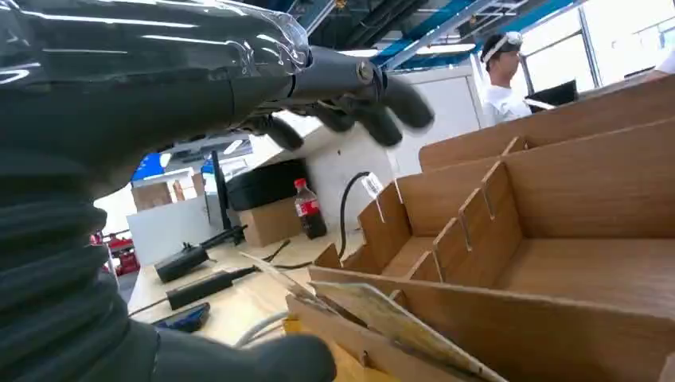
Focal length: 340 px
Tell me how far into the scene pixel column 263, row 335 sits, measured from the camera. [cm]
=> around 36.7 centimeters
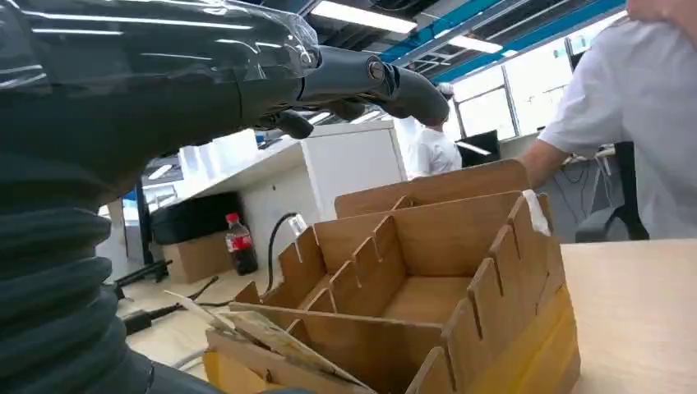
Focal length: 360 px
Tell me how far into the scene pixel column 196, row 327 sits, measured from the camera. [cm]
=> around 54.7 centimeters
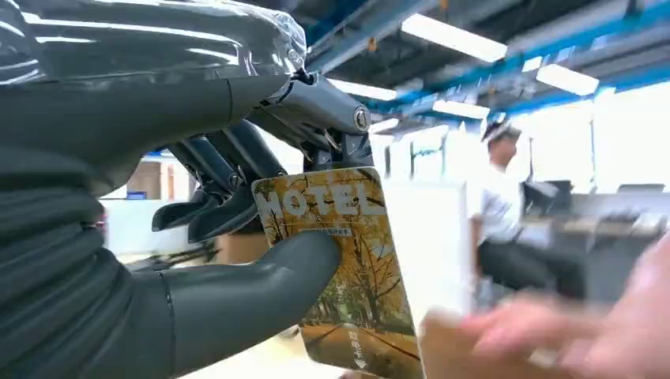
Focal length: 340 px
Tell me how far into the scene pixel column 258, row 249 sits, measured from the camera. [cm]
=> around 104.8 centimeters
